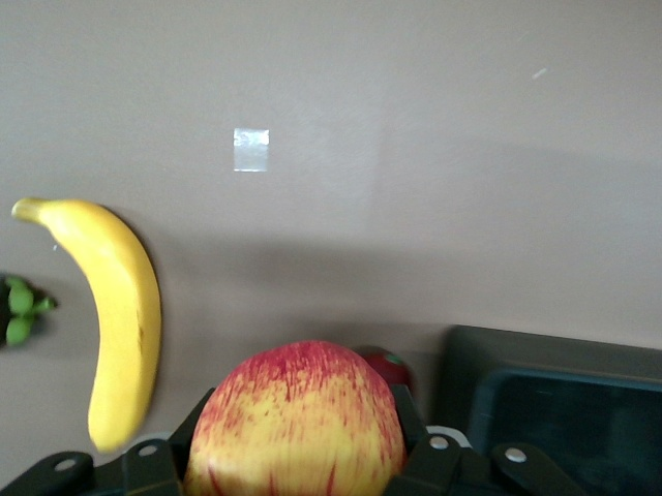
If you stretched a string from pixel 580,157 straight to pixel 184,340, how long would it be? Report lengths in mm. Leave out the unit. 329
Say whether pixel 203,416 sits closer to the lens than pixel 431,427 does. yep
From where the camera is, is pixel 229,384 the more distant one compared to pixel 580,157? nope
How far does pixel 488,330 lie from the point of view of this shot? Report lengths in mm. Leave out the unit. 308
